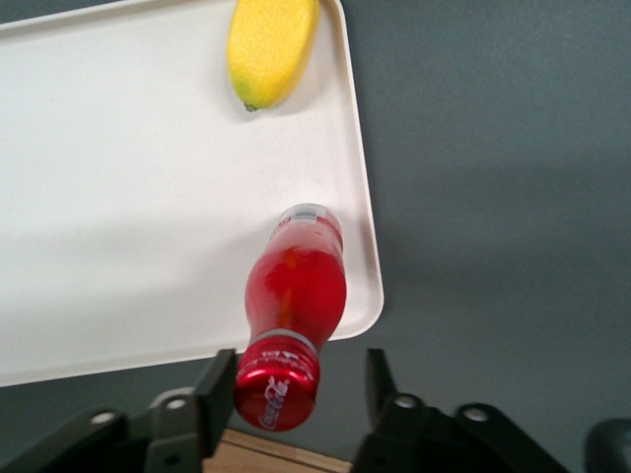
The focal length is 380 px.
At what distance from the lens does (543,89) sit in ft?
0.889

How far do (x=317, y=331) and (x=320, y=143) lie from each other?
16.5cm

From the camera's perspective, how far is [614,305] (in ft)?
1.026

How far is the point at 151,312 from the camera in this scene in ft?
1.037

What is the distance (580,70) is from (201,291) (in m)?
0.329

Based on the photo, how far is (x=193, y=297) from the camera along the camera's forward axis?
312 millimetres

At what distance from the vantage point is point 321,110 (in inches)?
10.86

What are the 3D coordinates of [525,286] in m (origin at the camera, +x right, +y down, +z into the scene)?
(0.168, 0.040, 0.309)

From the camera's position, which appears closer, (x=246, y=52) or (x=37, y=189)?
(x=246, y=52)

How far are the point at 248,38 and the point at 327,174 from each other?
4.19 inches

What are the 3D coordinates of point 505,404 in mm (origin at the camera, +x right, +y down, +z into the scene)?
(166, 150, 337)

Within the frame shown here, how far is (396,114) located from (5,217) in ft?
1.028

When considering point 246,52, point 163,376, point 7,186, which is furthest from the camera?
point 163,376

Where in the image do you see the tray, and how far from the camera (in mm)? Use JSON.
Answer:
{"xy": [127, 196], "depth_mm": 292}

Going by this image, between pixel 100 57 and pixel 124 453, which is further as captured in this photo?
pixel 100 57

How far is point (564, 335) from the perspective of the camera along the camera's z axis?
32.0 centimetres

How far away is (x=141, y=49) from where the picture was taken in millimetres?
266

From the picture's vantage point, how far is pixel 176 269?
0.306 m
